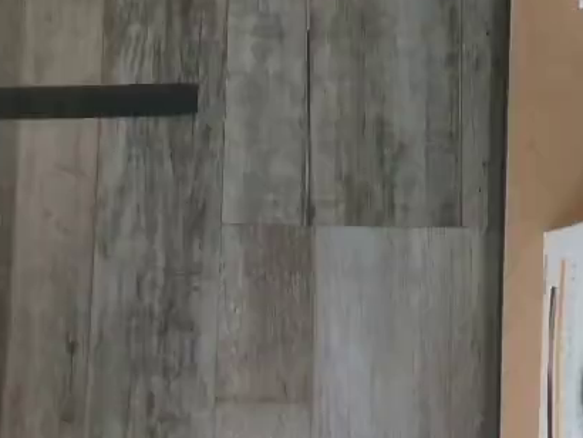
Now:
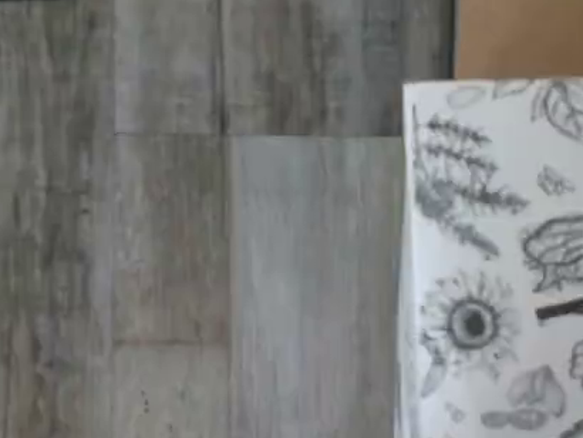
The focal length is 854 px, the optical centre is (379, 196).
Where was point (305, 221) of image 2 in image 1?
[376, 297]
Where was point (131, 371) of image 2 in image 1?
[229, 424]
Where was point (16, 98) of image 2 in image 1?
[142, 195]
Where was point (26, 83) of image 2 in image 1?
[151, 182]
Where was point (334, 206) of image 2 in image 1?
[401, 286]
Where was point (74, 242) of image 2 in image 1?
[185, 314]
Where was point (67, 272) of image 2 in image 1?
[179, 339]
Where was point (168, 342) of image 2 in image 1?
[261, 399]
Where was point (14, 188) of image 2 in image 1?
[138, 268]
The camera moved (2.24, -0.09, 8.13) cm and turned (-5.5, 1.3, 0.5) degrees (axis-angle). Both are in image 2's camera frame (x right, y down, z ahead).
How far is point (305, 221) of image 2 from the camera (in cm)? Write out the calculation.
In image 1: (376, 297)
Lens distortion: small
Corrected for the turn = (376, 297) rotated by (5.5, -1.3, -0.5) degrees = (357, 215)
Shift in x = 357 - 305 = 52 px
Pixels from centre = 357 - 379 = -22 px
Depth = (focal length * move right - pixels from centre * move ahead) / shift = (854 * 2.24 - (-22) * 8.13) / 52 = (1912.96 - (-178.86)) / 52 = 2091.82 / 52 = 40.2 cm
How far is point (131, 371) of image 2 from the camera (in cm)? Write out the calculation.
In image 1: (229, 424)
Lens distortion: small
Corrected for the turn = (229, 424) rotated by (5.5, -1.3, -0.5) degrees = (214, 340)
Shift in x = 214 - 131 = 83 px
Pixels from centre = 214 - 379 = -165 px
Depth = (focal length * move right - pixels from centre * move ahead) / shift = (854 * 2.24 - (-165) * 8.13) / 83 = (1912.96 - (-1341.45)) / 83 = 3254.41 / 83 = 39.2 cm
